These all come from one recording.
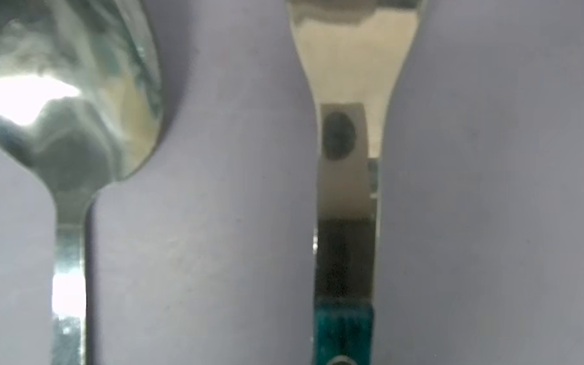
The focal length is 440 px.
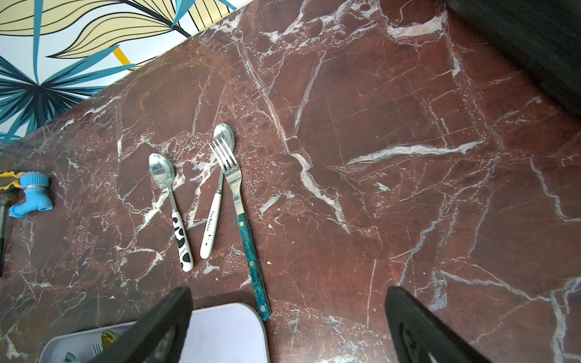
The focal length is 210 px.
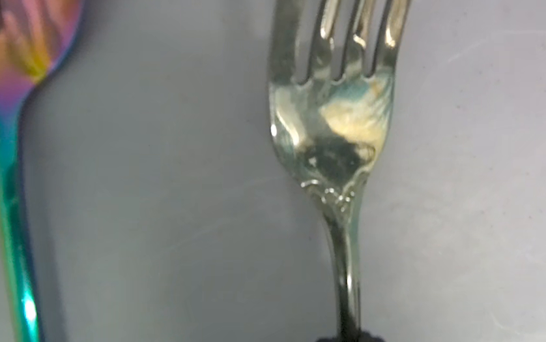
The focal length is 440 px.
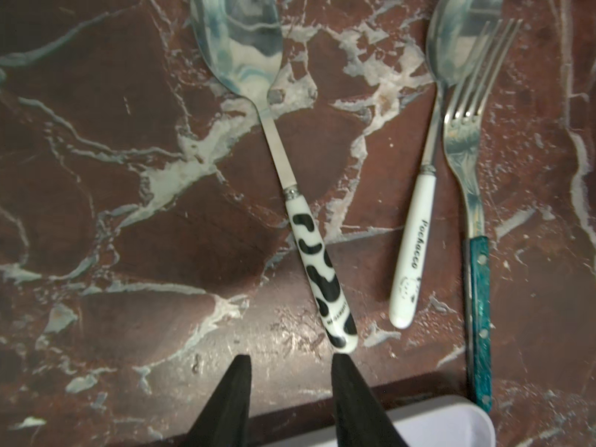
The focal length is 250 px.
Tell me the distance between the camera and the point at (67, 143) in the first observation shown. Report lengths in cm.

About 9.0 cm from the camera.

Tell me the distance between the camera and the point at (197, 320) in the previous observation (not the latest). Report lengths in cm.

Depth: 11.0 cm.

